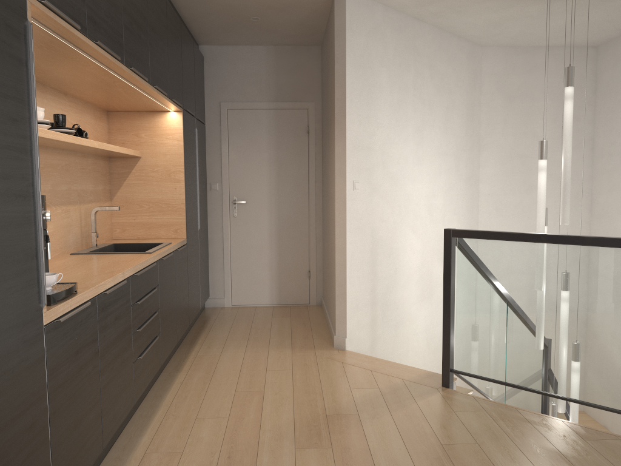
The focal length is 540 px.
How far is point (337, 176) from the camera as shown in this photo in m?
4.11

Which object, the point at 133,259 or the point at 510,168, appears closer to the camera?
the point at 133,259

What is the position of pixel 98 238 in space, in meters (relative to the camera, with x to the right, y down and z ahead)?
(-1.59, 0.04, 4.05)

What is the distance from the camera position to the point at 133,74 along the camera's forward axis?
2922mm

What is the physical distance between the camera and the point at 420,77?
474cm

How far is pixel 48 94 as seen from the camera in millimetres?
3214

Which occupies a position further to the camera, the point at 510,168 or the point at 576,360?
the point at 510,168

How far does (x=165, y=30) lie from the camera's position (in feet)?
12.2

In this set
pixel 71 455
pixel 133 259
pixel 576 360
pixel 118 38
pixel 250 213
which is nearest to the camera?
pixel 71 455

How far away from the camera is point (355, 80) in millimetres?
4064

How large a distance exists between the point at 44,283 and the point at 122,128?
2.77m

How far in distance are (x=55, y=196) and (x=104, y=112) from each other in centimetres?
117

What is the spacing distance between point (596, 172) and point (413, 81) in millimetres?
2454

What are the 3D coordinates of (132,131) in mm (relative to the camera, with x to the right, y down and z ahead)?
(-1425, -813, 4307)

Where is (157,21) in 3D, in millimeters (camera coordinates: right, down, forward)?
(-994, -1377, 3505)

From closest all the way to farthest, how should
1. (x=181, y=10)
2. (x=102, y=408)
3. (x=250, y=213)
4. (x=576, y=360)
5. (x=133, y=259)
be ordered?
(x=102, y=408), (x=576, y=360), (x=133, y=259), (x=181, y=10), (x=250, y=213)

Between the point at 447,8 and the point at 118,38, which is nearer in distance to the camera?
the point at 118,38

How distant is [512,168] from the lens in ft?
18.7

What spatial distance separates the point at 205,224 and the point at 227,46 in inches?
71.9

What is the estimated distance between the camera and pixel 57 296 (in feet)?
6.45

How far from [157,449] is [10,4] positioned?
2.01 metres

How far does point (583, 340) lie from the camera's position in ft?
9.30

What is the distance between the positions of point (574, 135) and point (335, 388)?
4.05 m
